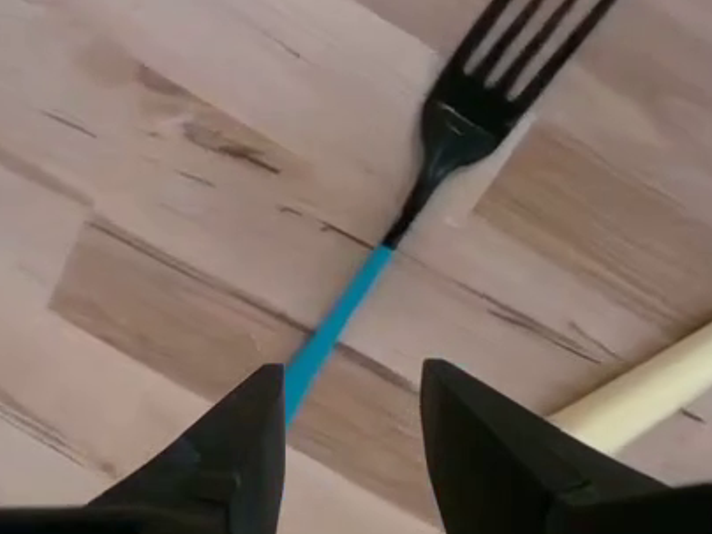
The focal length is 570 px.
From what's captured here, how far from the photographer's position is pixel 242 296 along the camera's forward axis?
0.588ft

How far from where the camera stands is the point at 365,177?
16.8 centimetres

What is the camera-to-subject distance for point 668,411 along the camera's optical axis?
178 mm

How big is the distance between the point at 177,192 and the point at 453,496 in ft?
0.405

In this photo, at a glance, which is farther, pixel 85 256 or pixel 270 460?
pixel 85 256

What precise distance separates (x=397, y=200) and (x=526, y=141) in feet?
0.126

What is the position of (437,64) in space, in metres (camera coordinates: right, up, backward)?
(0.022, 0.055, -0.160)

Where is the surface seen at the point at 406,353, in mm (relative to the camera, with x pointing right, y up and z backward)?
(15, -27, -183)

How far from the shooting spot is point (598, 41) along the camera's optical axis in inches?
6.22

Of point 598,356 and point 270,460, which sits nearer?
point 270,460

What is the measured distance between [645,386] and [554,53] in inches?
3.97

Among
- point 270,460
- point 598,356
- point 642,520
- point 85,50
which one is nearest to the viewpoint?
point 642,520

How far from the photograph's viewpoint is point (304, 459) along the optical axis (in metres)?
0.195

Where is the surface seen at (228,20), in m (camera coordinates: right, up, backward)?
(-0.036, 0.069, -0.157)

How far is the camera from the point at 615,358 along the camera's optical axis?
182 mm

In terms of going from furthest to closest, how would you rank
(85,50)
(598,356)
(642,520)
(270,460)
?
(598,356), (85,50), (270,460), (642,520)

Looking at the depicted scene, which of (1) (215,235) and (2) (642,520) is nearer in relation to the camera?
(2) (642,520)

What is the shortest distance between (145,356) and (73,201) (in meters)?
0.056

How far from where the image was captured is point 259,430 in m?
0.074

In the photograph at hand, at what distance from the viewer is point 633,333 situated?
0.180 m

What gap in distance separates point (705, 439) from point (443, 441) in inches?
5.54

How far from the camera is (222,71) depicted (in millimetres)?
161

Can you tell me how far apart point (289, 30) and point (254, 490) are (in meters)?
0.129
